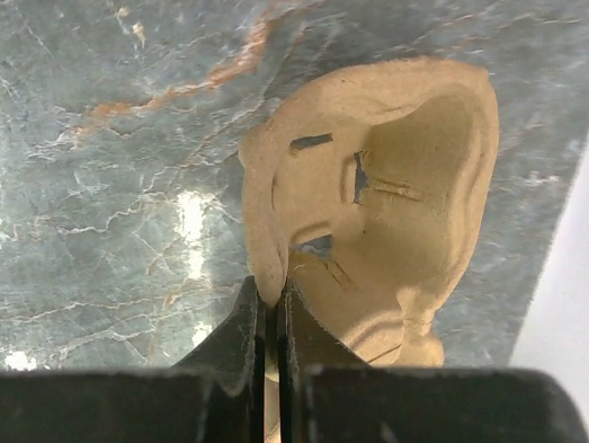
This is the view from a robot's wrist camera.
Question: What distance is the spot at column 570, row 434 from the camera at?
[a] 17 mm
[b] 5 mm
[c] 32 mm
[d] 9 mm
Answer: [c]

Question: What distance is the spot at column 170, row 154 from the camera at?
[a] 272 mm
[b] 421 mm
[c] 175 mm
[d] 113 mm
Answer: [c]

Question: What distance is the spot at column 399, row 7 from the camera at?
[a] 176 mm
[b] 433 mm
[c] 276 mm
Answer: [a]

